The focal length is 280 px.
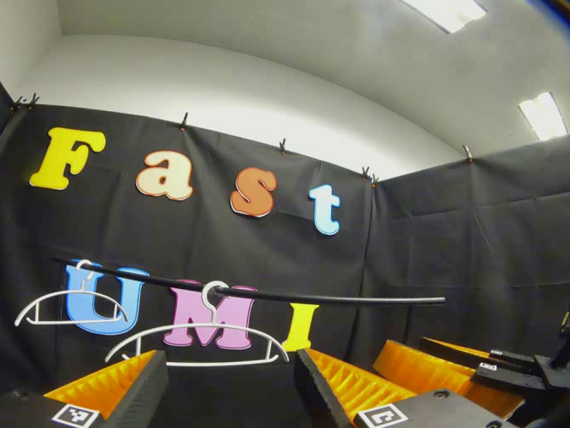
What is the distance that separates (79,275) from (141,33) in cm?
245.0

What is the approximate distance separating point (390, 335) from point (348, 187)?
811 millimetres

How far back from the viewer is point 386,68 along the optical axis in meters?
2.030

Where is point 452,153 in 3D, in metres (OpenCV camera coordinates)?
(2.062, -0.826, 2.756)

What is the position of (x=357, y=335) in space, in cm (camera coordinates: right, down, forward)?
(35.5, 60.8, 109.2)

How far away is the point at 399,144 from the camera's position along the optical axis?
2.323 meters

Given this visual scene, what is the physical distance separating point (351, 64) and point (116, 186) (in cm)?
224.5

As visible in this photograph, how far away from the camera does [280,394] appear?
2.930 feet

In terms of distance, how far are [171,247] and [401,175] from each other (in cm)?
112.4

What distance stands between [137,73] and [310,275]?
193.2 centimetres

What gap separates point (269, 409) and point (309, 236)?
0.868 metres

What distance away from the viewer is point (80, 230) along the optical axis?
0.804m

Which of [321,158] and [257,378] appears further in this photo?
[321,158]

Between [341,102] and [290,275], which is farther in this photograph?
[341,102]

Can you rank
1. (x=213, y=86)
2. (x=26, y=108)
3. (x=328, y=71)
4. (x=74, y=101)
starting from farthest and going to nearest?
(x=328, y=71) → (x=213, y=86) → (x=74, y=101) → (x=26, y=108)

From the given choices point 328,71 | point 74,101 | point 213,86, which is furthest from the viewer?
point 328,71

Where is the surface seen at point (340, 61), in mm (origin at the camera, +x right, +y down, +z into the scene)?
(566, -1541, 2056)

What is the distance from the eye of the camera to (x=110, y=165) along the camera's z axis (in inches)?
36.67

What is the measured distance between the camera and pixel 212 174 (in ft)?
3.661

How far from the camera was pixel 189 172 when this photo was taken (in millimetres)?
1079

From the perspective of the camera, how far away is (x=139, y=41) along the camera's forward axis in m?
1.633

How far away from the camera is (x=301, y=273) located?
1.101 m

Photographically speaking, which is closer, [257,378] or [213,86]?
[257,378]
